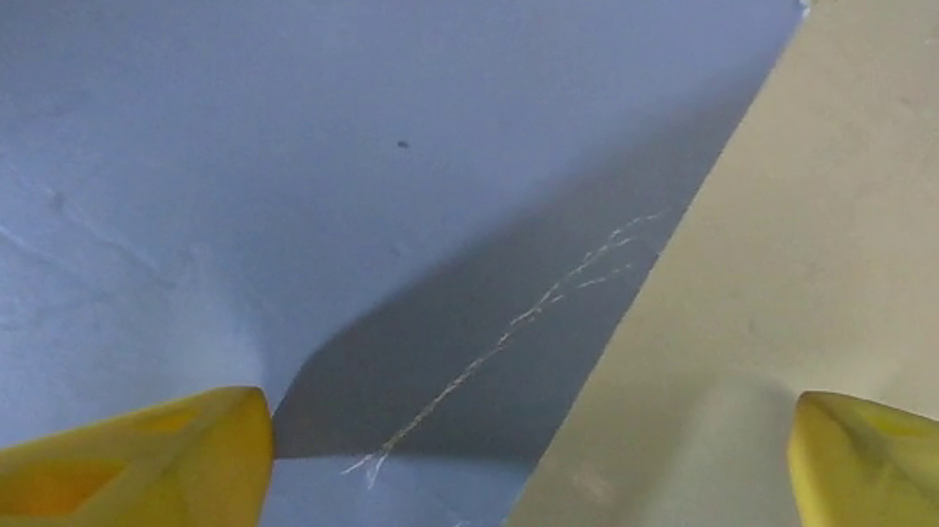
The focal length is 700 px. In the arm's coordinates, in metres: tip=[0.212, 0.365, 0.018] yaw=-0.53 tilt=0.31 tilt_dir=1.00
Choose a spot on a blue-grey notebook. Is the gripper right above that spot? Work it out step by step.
Blue-grey notebook: pixel (229, 16)
Where the gripper would land: (533, 410)
Error right in the image ≈ -0.039 m
Error up in the image ≈ 0.054 m
Image right, in the arm's axes = (cos(yaw), sin(yaw)) = (cos(-0.53), sin(-0.53)) = (0.863, -0.506)
Image up, in the arm's axes = (-sin(yaw), cos(yaw)) = (0.506, 0.863)
Move = error right * image right + error up * image up = -0.039 * (0.863, -0.506) + 0.054 * (0.506, 0.863) = (-0.006, 0.066) m
Target = tip + move = (0.212, 0.365) + (-0.006, 0.066) = (0.206, 0.431) m
Length of the move = sqrt((-0.006)^2 + 0.066^2) = 0.066 m
Lined up (within 0.02 m)? 0.066 >= 0.02, so no
